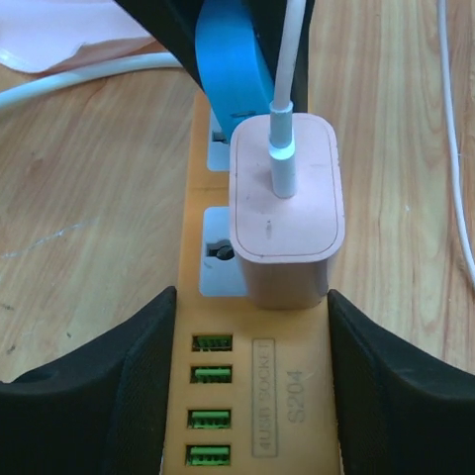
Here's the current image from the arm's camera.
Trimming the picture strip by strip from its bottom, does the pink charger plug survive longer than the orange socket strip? Yes.
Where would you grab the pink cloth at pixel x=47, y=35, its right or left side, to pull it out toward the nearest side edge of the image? Left.
